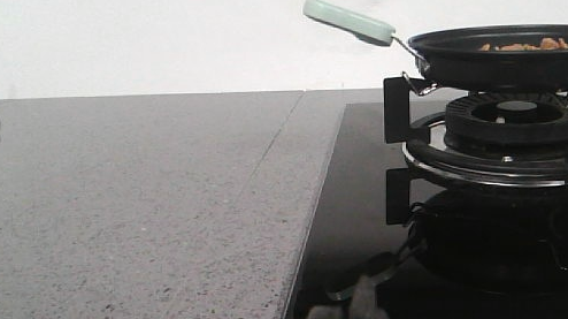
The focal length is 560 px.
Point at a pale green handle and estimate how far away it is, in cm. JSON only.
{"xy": [369, 29], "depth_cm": 38.2}
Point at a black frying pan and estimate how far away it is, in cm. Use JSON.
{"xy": [451, 60], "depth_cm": 37.4}
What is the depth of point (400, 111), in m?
0.428
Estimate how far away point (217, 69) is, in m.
0.714
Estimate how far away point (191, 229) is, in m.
0.357
